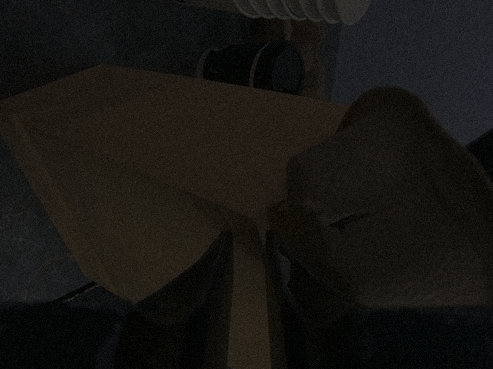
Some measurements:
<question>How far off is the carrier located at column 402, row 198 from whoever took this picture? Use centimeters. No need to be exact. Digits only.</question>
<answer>12</answer>
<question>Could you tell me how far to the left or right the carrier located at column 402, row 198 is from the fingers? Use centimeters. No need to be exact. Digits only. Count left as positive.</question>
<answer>-5</answer>
